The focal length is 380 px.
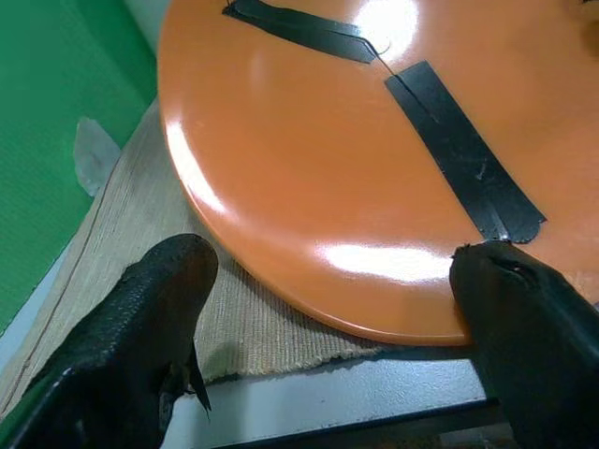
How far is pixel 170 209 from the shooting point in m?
0.196

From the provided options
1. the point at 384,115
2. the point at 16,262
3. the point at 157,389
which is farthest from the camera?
the point at 16,262

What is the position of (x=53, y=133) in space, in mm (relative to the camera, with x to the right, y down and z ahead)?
(-137, -50, 211)

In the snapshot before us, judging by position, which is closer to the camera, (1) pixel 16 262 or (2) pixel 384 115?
(2) pixel 384 115

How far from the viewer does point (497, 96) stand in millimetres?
134

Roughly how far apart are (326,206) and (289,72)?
6.9 cm

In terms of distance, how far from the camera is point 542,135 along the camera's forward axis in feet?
0.412

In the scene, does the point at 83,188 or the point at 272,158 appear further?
the point at 83,188

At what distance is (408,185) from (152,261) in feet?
0.278

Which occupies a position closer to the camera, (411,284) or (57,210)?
(411,284)

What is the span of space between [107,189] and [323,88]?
0.150 m

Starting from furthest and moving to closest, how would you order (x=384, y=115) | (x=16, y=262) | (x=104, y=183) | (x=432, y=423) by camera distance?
(x=104, y=183) → (x=16, y=262) → (x=384, y=115) → (x=432, y=423)

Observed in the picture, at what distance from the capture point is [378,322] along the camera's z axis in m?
0.107

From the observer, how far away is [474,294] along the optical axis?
9.0cm

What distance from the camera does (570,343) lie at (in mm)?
62

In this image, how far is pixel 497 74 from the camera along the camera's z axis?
137mm

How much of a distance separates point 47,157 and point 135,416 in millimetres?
190

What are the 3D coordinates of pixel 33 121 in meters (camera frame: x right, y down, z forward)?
(-0.141, -0.054, 0.201)

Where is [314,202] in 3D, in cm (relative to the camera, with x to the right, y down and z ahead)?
(0.5, -0.7, 13.3)

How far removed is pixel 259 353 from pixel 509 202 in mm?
91

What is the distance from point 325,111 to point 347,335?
0.086 meters

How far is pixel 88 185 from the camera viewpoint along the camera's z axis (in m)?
0.224

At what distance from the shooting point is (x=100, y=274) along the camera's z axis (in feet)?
0.595
